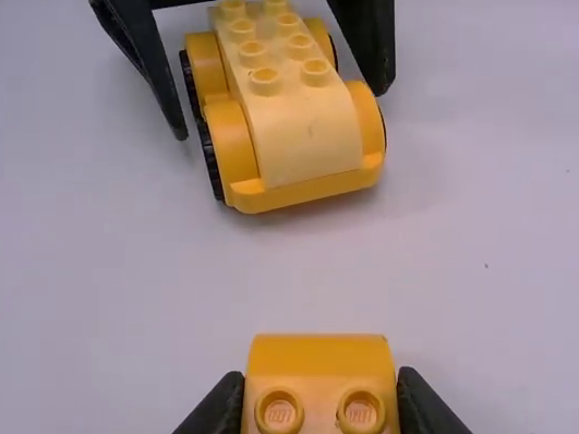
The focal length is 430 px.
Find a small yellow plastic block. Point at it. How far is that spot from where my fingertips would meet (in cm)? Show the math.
Where the fingertips would meet: at (322, 395), depth ≈ 9.5 cm
Small yellow plastic block: at (320, 430), depth ≈ 8.2 cm
Forward = object depth - fingertip depth = 8.2 - 9.5 = -1.3 cm
Right of the fingertips ≈ -0.1 cm
Down from the fingertips ≈ 0.2 cm
Distance = √(forward² + right² + down²) = √((-1.3)² + (-0.1)² + 0.2²) = 1.3 cm
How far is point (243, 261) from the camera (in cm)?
14.0
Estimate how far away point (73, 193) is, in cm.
15.7
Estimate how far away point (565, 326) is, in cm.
12.7
